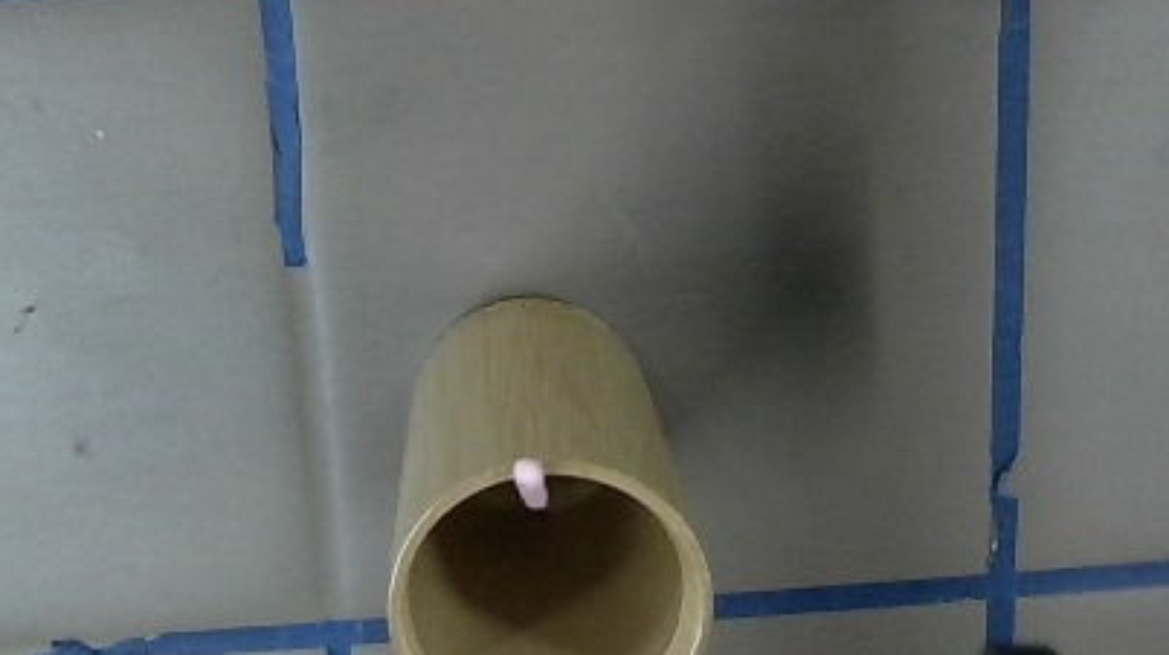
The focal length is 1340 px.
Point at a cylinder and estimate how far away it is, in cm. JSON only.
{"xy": [549, 624], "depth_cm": 39.5}
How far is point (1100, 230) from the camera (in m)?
0.446
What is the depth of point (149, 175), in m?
0.443
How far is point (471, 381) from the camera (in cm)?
39.1
